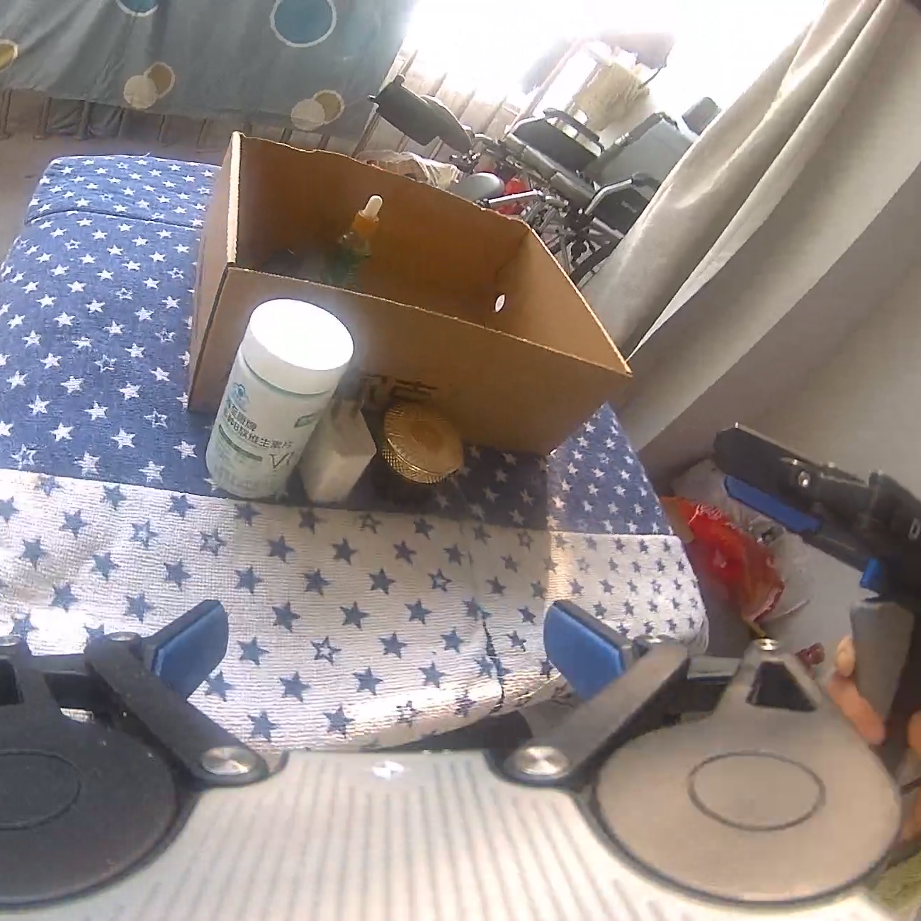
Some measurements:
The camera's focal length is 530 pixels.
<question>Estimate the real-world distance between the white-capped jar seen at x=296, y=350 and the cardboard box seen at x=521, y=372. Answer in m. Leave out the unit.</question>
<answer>0.17</answer>
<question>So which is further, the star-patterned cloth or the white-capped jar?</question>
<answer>star-patterned cloth</answer>
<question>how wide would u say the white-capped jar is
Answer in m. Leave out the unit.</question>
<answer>0.05</answer>
